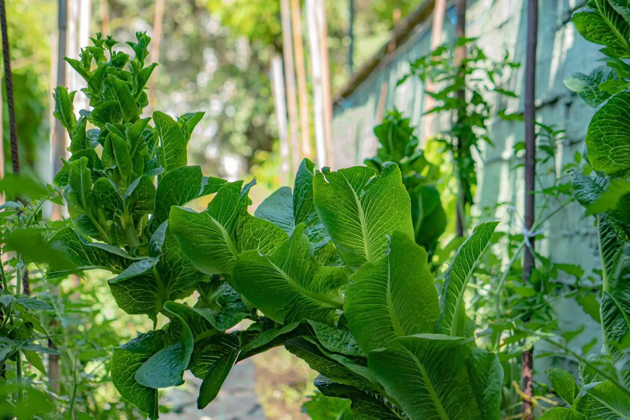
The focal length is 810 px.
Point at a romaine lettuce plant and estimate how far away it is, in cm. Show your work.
Position in the image: (412, 177)
Edge pixels: (387, 113), (431, 258)
Size in pixels = √((431 - 387)² + (258 - 113)²) = 152 px
Physical size ≈ 46.5 cm
Depth = focal length · physical size / size in pixels = 810 · 46.5 / 152 = 247.8 cm
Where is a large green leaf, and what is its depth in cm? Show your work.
Position in the image: (392, 296)
Edge pixels: (363, 350), (419, 247)
Size in pixels = √((419 - 363)² + (350 - 247)²) = 117 px
Physical size ≈ 20.4 cm
Depth = focal length · physical size / size in pixels = 810 · 20.4 / 117 = 141.2 cm
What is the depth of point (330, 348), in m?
1.398
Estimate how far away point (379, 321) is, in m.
1.403
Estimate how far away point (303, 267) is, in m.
1.398
